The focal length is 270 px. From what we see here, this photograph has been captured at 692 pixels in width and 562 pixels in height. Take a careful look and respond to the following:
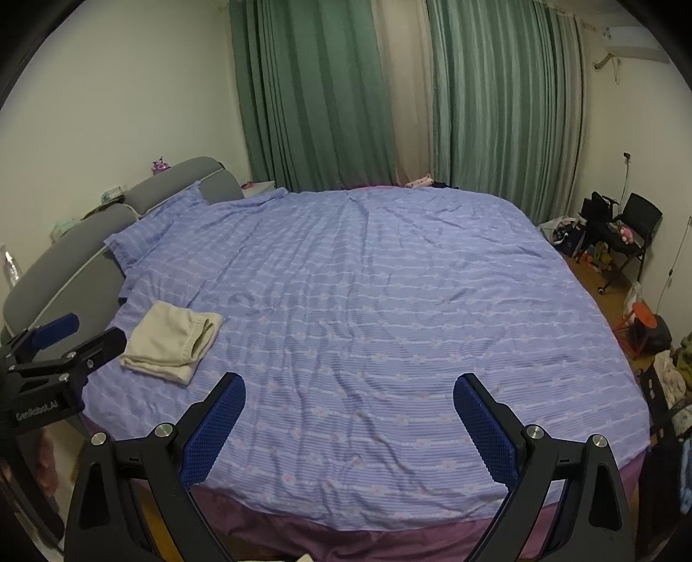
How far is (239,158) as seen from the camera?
7.435 feet

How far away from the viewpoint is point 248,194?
80.74 inches

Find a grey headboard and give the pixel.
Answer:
(87, 242)

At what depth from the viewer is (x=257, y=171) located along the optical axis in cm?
235.5

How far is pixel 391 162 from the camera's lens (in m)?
2.17

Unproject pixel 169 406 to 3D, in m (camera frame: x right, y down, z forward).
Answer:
(-0.453, 0.272, 0.517)

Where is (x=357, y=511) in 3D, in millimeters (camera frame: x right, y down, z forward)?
(14, 378, 362)

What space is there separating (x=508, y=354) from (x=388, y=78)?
88.13 inches

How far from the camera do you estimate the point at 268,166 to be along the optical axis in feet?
7.55

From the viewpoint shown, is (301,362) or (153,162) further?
(153,162)

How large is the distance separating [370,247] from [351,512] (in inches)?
32.77

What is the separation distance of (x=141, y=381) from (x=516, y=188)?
292.7cm

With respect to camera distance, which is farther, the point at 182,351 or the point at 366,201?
the point at 366,201

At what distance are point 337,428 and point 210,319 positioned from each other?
1.598ft

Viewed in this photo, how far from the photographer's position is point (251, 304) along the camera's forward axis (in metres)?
0.79

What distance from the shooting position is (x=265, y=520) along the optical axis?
383 millimetres

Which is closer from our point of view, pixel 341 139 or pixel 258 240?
pixel 258 240

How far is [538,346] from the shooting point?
570 mm
